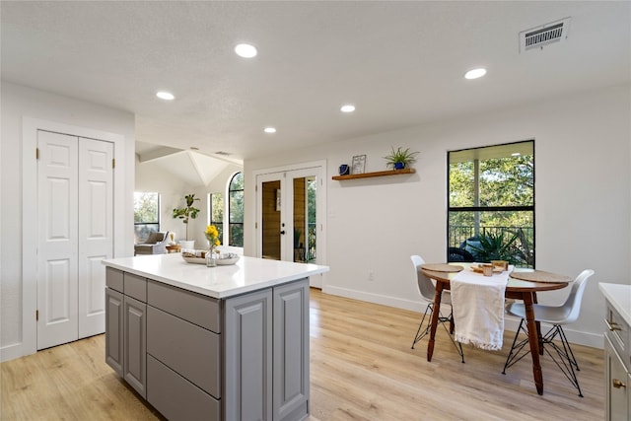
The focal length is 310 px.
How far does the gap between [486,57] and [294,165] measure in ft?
11.3

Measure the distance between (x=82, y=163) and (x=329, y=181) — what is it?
3.06 metres

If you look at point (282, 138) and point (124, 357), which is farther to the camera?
point (282, 138)

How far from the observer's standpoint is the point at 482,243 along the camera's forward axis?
346cm

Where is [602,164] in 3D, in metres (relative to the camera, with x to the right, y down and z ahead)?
(2.60, -0.42, 2.80)

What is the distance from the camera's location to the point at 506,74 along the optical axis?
2.47m

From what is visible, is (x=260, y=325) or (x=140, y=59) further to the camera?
(x=140, y=59)

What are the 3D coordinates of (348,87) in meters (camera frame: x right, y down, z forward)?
(0.29, -1.09, 2.73)

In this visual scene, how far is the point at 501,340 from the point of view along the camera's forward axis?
2195 millimetres

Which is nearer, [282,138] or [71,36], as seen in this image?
[71,36]

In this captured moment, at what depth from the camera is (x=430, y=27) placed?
1.85 m

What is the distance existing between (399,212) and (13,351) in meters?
4.07

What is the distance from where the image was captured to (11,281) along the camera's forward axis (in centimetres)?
258

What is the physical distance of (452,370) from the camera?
242cm

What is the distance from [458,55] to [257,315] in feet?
7.12

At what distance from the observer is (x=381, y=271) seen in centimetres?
422

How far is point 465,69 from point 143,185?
29.4 ft

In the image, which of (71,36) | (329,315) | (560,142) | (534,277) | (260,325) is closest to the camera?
(260,325)

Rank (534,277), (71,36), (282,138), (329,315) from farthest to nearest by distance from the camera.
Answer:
1. (282,138)
2. (329,315)
3. (534,277)
4. (71,36)

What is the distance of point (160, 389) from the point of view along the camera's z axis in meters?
1.77

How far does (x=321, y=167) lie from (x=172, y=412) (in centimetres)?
377

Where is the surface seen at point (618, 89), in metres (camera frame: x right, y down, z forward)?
(2.67, -1.07, 2.73)

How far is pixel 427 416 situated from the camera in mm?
1861
